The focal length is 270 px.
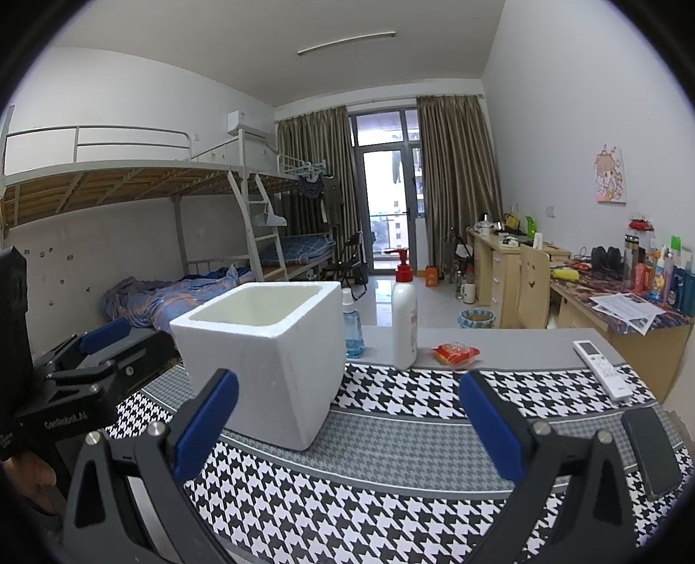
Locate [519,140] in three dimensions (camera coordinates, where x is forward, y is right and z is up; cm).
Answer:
(197.9, 178.1, 161.4)

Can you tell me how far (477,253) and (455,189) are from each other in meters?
1.274

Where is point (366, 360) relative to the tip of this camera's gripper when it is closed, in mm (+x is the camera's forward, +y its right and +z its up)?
(343, 33, -80)

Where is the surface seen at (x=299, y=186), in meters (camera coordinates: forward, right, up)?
(3.009, -0.593, 1.337)

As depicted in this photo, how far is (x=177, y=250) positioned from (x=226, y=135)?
1.712m

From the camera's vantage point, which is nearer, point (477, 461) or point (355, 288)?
point (477, 461)

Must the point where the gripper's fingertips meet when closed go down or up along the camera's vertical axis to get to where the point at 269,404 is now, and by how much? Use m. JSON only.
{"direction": "down", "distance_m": 0.076}

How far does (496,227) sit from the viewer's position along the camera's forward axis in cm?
248.0

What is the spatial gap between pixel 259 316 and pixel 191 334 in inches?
6.17

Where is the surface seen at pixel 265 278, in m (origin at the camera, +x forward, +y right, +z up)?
(1.988, -0.635, 0.138)

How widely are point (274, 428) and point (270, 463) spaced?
46mm

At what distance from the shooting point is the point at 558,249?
1481 mm

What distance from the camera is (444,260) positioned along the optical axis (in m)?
3.405

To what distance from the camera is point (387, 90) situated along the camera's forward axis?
3084mm

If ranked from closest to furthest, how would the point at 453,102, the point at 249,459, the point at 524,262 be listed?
1. the point at 249,459
2. the point at 524,262
3. the point at 453,102

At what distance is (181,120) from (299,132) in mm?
2068

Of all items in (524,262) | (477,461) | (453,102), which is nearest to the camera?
(477,461)

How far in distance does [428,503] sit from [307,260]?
3.207m

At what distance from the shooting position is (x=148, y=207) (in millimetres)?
1898

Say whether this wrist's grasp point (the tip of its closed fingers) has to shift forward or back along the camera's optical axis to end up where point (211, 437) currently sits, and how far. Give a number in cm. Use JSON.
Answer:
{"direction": "back", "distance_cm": 5.3}

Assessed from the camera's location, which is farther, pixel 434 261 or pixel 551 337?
pixel 434 261

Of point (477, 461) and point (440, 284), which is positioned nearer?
point (477, 461)

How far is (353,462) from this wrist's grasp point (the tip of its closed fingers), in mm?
196

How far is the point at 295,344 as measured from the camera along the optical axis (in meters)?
0.251

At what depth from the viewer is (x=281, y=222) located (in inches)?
81.87

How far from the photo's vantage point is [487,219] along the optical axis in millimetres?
2981

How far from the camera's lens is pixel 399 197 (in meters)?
3.740
